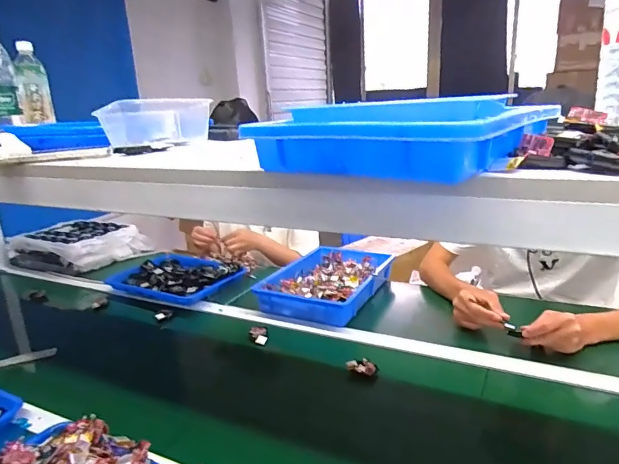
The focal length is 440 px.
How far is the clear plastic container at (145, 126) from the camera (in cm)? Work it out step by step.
Opposite edges: (92, 114), (211, 105)
True span: about 19.3 cm
Span in pixels = sqrt((211 - 92)^2 + (114 - 105)^2) = 119 px
Depth = focal length * true span / span in pixels = 440 * 19.3 / 119 = 71.4 cm
